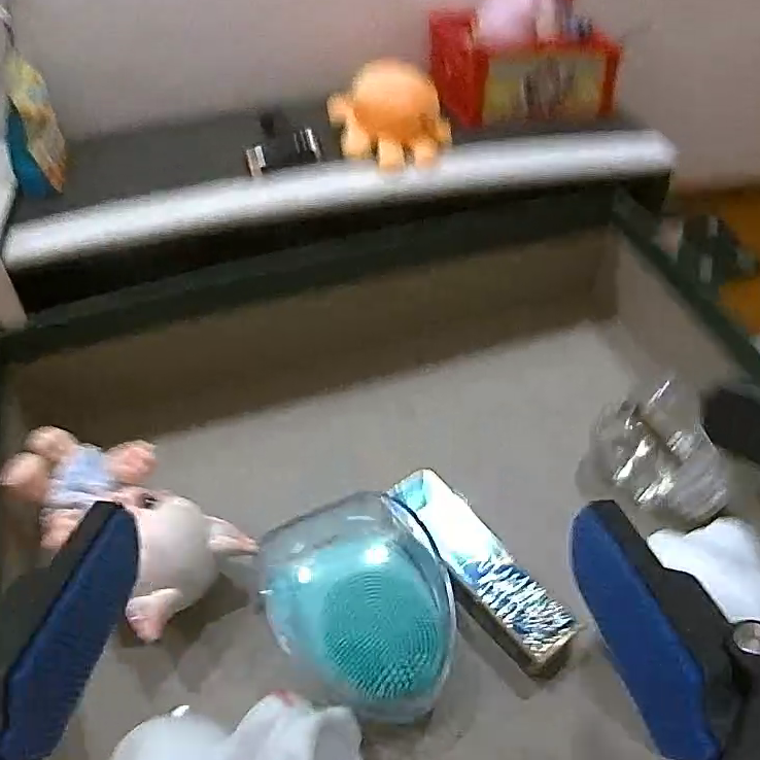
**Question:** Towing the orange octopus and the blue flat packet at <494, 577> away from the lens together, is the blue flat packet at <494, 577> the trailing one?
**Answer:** yes

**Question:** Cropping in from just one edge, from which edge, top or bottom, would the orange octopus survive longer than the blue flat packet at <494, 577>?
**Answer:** bottom

